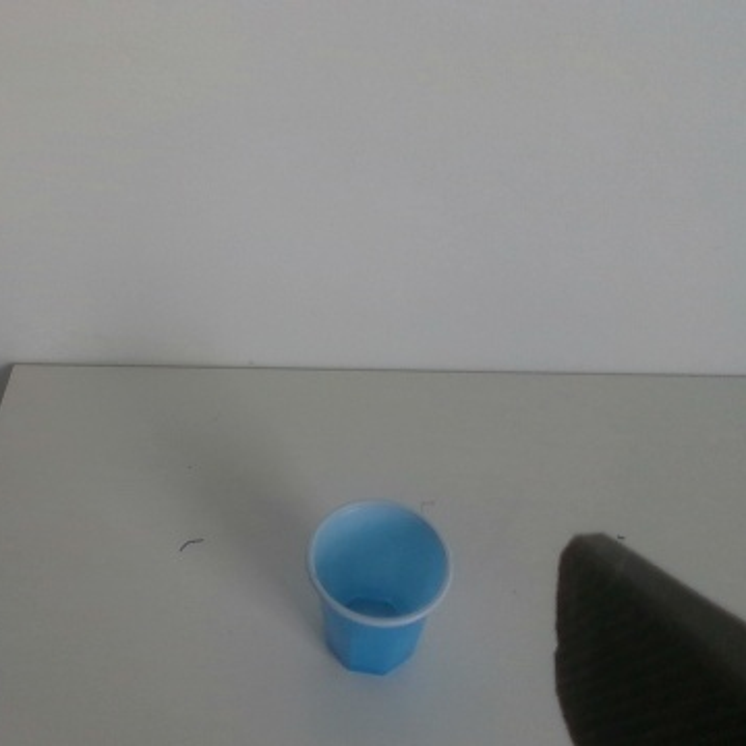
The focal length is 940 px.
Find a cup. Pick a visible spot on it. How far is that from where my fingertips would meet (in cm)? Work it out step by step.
Where the fingertips would meet: at (290, 603), depth ≈ 11.9 cm
Cup: at (378, 558), depth ≈ 50.2 cm
Ahead = object depth - fingertip depth = 50.2 - 11.9 = 38.3 cm
Right of the fingertips ≈ 5.9 cm
Down from the fingertips ≈ 6.8 cm
Distance = √(ahead² + right² + down²) = √(38.3² + 5.9² + 6.8²) = 39.3 cm
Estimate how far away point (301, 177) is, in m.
0.55
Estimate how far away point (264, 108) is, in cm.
51.6
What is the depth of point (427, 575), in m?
0.47
